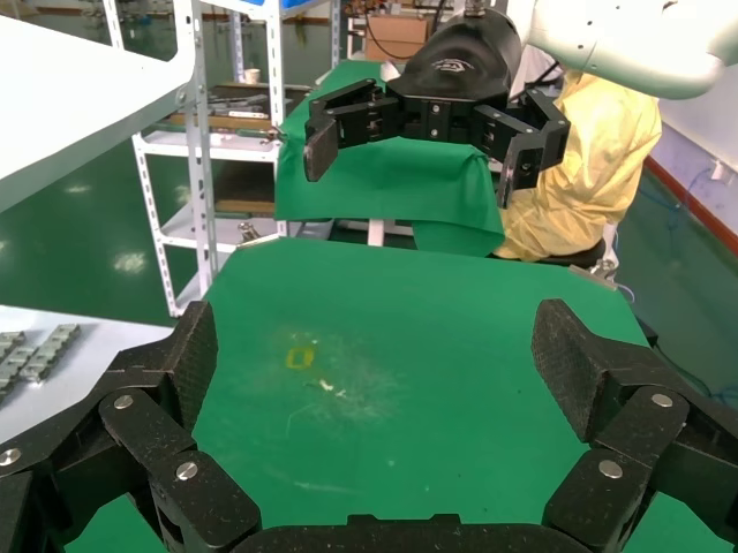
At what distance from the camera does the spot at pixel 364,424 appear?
Estimated at 52 centimeters.

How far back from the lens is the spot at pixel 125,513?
Its depth is about 41 centimeters.

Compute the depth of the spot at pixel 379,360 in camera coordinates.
I'd say 60 centimeters.

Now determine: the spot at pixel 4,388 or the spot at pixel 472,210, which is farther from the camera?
The spot at pixel 472,210 is the more distant one.

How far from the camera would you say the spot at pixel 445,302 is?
Maybe 71 centimeters.

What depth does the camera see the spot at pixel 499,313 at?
The camera is 70 centimeters from the spot at pixel 499,313.

